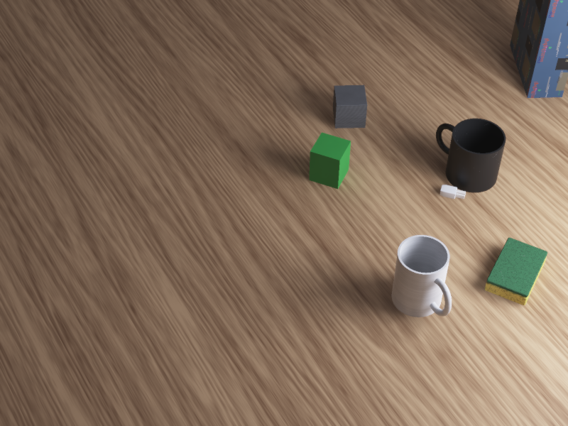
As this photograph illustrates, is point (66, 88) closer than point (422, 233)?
No

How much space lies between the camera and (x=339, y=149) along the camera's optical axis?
168.2cm

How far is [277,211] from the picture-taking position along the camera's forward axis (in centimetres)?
167.8

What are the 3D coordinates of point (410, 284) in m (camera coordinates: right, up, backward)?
(0.184, -0.104, -1.483)

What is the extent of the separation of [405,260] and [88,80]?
731mm

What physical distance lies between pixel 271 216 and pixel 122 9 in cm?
64.3

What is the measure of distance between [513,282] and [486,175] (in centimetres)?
21.7

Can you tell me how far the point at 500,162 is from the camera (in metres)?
1.692

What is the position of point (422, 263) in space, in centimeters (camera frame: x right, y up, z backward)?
(21.0, -7.7, -155.2)

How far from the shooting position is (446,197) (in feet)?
5.582

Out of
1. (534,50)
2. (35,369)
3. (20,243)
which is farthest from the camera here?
(534,50)

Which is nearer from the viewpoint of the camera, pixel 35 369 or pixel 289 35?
pixel 35 369

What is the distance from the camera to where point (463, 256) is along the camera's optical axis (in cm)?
161.5

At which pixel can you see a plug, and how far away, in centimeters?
(451, 192), 169.3 centimeters

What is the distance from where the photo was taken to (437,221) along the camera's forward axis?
1666 millimetres

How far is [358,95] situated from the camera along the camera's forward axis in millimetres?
1796

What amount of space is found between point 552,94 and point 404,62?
28.3cm

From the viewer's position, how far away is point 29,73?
191.3 centimetres
